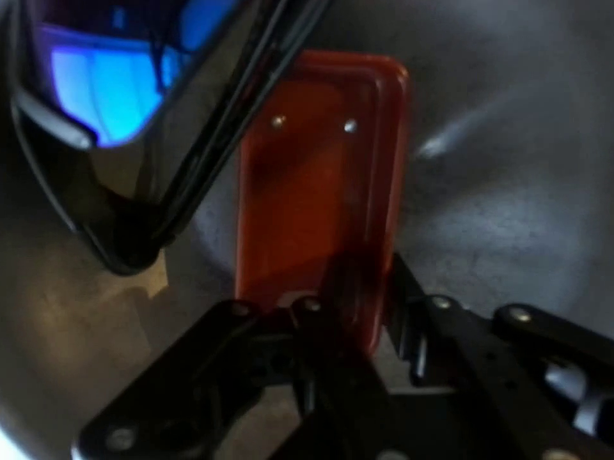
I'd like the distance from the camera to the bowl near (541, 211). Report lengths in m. It's 0.17 m away.
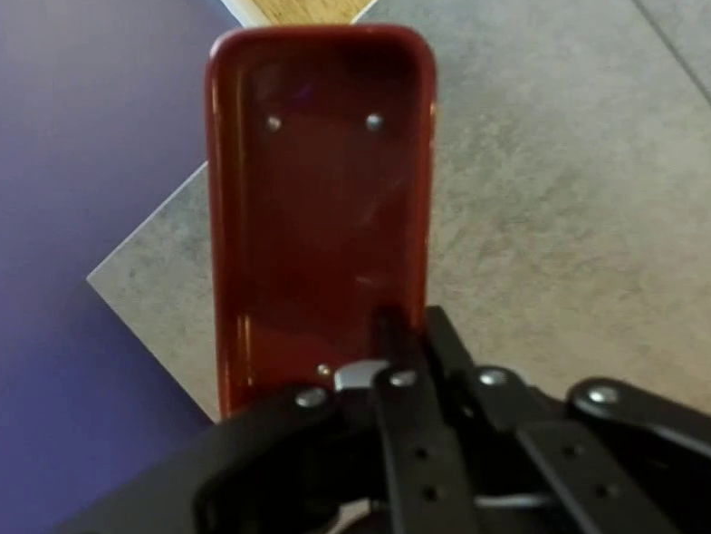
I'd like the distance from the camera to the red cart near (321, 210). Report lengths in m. It's 0.16 m away.
